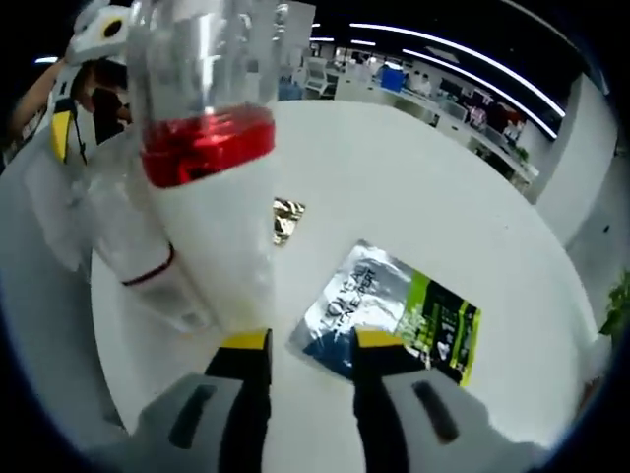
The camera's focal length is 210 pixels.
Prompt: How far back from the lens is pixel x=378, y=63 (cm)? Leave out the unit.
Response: 318.4

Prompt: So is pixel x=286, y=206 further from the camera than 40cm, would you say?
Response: No

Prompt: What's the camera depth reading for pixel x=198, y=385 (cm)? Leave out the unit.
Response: 5.1

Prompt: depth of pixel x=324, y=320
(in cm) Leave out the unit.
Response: 13.8

